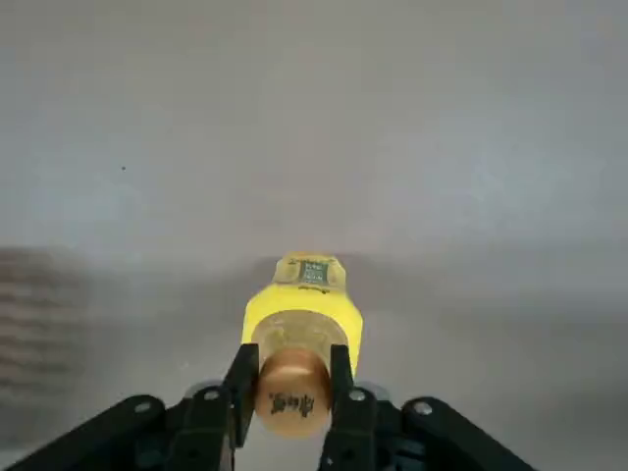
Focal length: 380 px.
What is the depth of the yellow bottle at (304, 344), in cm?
18.5
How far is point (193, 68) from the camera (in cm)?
40.3
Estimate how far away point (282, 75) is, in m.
0.41
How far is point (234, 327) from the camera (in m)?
0.41
